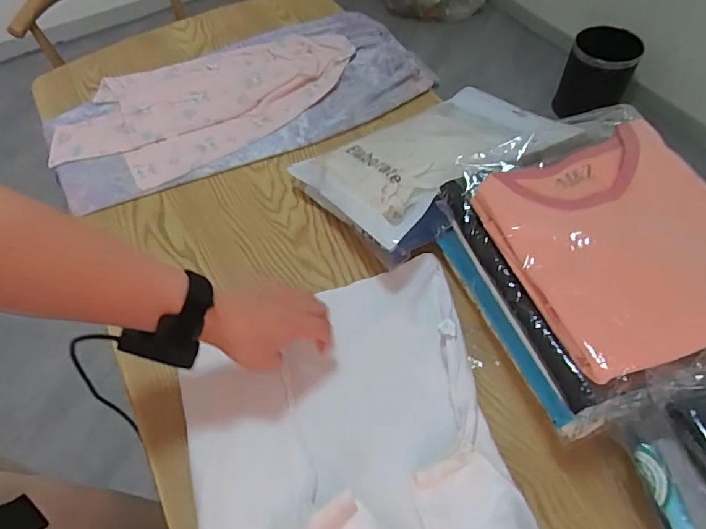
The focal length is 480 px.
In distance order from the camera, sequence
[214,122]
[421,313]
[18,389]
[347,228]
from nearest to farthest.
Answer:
[421,313] < [347,228] < [214,122] < [18,389]

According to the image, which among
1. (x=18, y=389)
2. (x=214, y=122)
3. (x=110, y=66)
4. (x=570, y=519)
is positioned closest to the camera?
(x=570, y=519)

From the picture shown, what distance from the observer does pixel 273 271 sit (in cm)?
62.5

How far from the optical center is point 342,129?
76.7cm

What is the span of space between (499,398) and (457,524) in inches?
5.33

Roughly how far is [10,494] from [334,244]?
414 mm

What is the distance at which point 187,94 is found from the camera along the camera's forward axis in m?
0.809

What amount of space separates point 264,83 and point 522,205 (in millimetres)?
513

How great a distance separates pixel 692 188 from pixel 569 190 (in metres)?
0.110

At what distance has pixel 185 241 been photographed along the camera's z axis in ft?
2.177

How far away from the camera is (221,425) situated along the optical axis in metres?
0.528

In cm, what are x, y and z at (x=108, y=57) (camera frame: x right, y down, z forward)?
(-46.1, -39.0, 90.3)

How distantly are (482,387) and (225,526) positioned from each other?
0.299 meters

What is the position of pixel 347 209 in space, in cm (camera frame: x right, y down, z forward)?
(-0.7, -6.7, 59.0)

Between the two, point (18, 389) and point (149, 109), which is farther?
point (18, 389)

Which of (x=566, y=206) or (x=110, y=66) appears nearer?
(x=566, y=206)

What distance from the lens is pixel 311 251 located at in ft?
2.085

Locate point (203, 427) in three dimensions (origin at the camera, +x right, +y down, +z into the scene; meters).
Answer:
(-0.164, 0.178, 0.523)

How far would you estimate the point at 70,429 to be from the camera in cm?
128.9

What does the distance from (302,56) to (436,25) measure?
1.731m

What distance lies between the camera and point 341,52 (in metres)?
0.870

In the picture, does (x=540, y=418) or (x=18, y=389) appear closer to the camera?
(x=540, y=418)

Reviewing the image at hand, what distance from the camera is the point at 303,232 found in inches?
25.79
